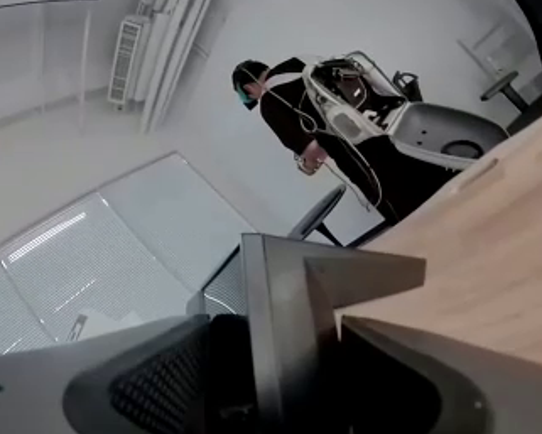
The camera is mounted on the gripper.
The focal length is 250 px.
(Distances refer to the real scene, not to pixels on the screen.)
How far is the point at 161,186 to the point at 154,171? They're about 0.7 feet apart.
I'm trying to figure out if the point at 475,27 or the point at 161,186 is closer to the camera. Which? It looks like the point at 475,27 is nearer.
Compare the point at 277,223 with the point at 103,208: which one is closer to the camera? the point at 103,208
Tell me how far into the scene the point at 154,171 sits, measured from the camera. I'd say 8.8 feet.
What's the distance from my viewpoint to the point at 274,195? Its depth is about 9.3 feet.
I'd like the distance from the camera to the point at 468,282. Somewhere near 1.0 feet.
